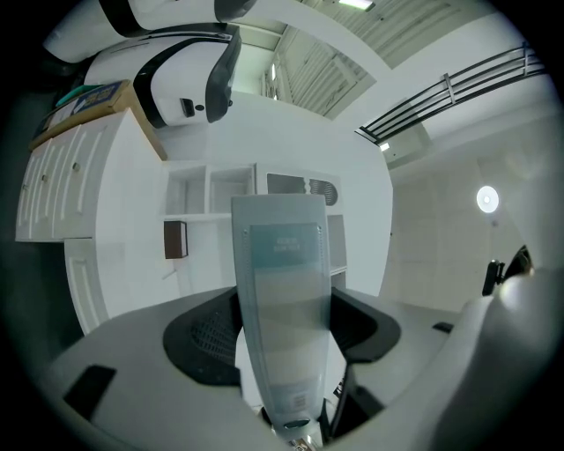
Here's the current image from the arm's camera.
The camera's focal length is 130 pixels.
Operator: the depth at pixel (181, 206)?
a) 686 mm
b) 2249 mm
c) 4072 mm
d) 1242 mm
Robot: a
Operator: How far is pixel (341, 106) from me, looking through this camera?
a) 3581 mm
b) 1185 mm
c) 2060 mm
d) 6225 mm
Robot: b
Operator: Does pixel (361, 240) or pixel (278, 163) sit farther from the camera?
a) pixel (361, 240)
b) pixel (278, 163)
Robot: a
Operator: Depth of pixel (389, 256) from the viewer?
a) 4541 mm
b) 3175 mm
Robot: b
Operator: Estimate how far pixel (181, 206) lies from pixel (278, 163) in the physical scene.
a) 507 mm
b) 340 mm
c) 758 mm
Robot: c
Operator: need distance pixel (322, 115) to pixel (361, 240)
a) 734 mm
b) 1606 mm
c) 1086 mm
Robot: b
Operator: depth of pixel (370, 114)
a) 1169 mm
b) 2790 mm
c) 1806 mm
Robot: a
